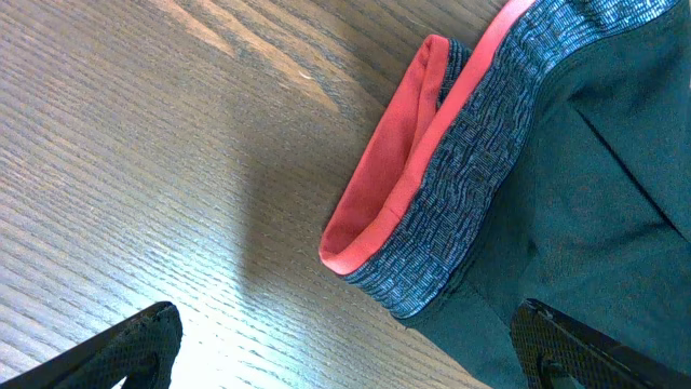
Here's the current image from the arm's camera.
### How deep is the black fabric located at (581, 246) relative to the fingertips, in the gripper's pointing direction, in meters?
0.093 m.

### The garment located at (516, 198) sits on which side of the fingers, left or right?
Right.

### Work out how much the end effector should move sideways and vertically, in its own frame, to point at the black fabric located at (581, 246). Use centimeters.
Right by 13.2 cm; down by 4.1 cm.

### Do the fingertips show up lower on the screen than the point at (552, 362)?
No.

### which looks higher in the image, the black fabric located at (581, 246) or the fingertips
The black fabric located at (581, 246).

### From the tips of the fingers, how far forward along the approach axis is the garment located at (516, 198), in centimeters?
10.2 cm.

